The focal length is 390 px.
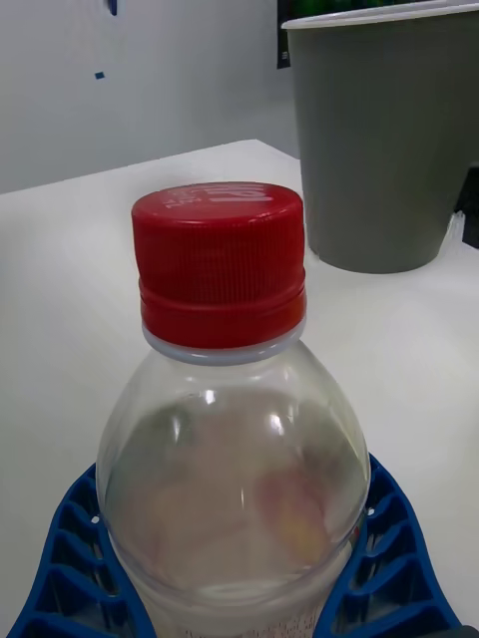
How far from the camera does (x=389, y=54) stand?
0.958 ft

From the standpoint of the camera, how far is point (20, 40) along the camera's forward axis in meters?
1.301

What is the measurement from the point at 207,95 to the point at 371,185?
5.011 feet

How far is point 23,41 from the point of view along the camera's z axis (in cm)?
130.6

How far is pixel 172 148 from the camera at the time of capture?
1.699 metres

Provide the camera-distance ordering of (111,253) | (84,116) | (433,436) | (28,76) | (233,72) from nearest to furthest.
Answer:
(433,436)
(111,253)
(28,76)
(84,116)
(233,72)

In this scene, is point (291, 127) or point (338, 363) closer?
point (338, 363)

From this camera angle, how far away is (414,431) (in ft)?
0.902

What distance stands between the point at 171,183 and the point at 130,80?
1039 millimetres

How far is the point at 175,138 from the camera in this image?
1678mm

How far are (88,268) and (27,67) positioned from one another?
4.216 feet

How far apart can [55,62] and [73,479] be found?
1.596 meters

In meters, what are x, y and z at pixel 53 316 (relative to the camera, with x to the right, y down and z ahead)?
(-0.199, -0.006, 0.427)

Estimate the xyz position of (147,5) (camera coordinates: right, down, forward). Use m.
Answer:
(-0.315, -1.131, 1.380)

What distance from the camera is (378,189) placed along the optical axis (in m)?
0.369

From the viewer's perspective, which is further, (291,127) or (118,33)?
(291,127)

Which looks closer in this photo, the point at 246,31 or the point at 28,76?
the point at 28,76

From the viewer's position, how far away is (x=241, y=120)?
5.747 feet

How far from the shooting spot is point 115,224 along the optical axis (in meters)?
0.618

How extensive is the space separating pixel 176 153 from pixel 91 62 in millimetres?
453

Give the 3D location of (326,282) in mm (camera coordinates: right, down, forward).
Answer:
(101, -44, 434)

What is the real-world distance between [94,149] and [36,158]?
22.2 centimetres

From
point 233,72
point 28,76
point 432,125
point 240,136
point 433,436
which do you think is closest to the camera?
point 433,436
